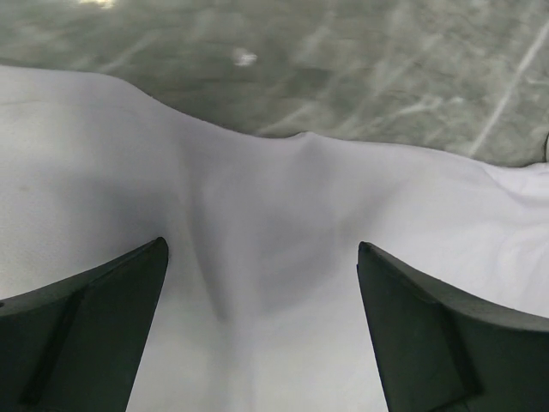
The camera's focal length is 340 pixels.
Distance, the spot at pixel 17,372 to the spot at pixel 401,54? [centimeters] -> 18 centimeters.
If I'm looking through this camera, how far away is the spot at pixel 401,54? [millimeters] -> 154 millimeters.
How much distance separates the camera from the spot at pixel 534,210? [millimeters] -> 238 millimeters.
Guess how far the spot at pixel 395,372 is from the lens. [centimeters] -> 10 centimeters.
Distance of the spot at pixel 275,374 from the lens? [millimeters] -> 207 millimeters.
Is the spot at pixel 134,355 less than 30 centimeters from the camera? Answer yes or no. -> Yes.
